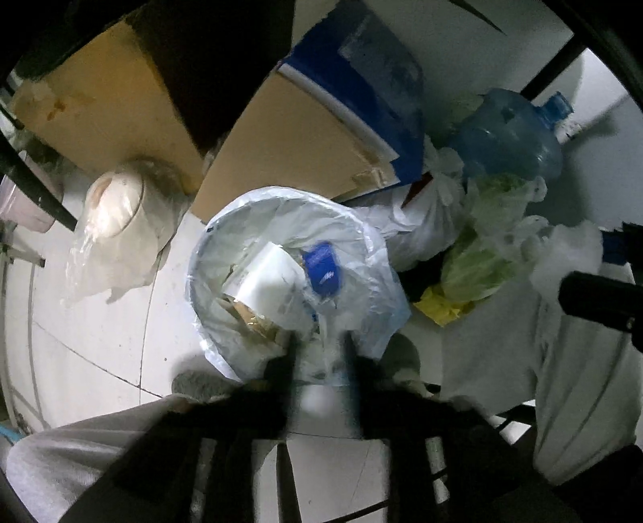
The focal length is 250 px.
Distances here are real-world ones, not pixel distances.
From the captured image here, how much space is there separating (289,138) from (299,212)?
0.113 metres

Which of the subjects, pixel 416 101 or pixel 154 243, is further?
pixel 154 243

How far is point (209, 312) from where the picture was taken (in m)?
0.287

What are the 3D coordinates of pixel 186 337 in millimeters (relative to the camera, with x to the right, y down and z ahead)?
(-295, 141, 491)

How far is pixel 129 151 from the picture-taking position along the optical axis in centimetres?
34.9

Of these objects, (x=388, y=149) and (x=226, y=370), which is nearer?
(x=388, y=149)

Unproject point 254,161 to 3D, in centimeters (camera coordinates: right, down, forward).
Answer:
(-7.0, -12.6, 24.8)

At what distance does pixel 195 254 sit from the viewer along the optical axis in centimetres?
25.7

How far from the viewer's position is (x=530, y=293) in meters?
0.218

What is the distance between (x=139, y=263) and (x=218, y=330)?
301 millimetres

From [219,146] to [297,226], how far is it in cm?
26.5

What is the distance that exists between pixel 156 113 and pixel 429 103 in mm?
515

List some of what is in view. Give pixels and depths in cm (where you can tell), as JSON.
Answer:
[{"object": "green bag", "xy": [478, 258], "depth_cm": 33.2}, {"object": "round trash bin", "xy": [209, 258], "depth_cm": 28.9}, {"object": "blue tag", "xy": [322, 268]}, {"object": "bagged roll", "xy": [117, 201], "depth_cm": 32.0}, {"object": "white card", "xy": [269, 282], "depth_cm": 39.4}, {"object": "blue water jug", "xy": [510, 137]}]

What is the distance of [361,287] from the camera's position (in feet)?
0.981

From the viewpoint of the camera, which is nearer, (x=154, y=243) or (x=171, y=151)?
(x=171, y=151)

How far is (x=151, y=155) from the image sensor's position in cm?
37.6

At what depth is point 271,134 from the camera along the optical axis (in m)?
0.203

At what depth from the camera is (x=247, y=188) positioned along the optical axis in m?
0.308
